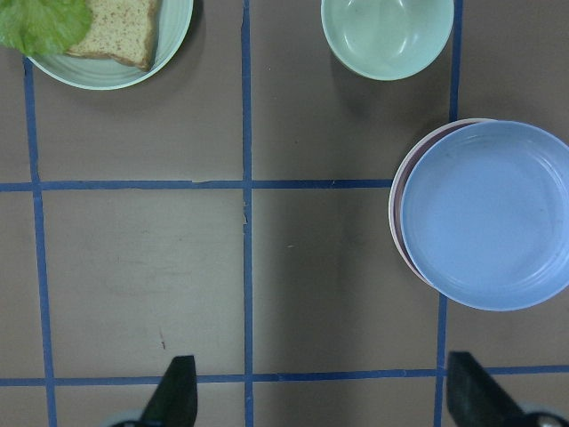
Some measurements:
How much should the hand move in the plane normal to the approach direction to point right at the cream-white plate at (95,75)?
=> 22.3 cm left / 17.9 cm up
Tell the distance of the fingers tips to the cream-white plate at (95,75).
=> 42.2 cm
